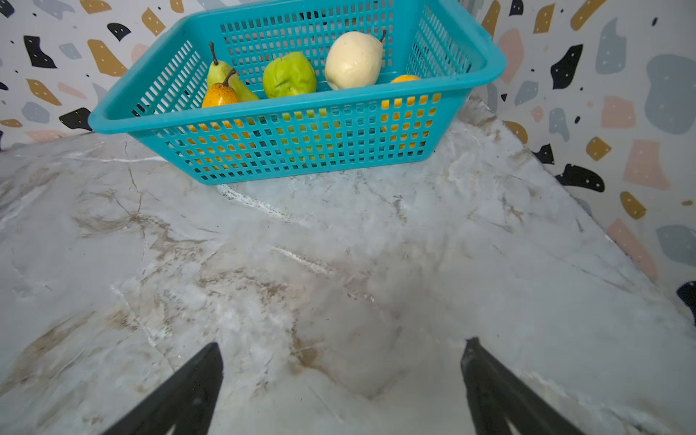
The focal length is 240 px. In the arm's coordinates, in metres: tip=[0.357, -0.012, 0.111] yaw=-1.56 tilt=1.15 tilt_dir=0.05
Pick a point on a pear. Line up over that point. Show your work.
Pear: at (353, 59)
Where the gripper would land: (357, 388)
Offset right in the picture ≈ 0.010 m
Offset up in the picture ≈ 0.315 m
Picture right, in the arm's axes = (cos(yaw), sin(yaw)) = (cos(-1.56), sin(-1.56)) = (0.011, -1.000)
Picture up, in the arm's axes = (-sin(yaw), cos(yaw)) = (1.000, 0.011)
Move = offset right × picture right + offset up × picture up = 0.010 × (0.011, -1.000) + 0.315 × (1.000, 0.011) = (0.315, -0.007) m
Target = tip + move = (0.357, -0.012) + (0.315, -0.007) = (0.672, -0.019) m
Distance to move = √(0.315² + (-0.007)²) = 0.315 m
Lined up already (within 0.02 m)? 0.315 ≥ 0.02, so no
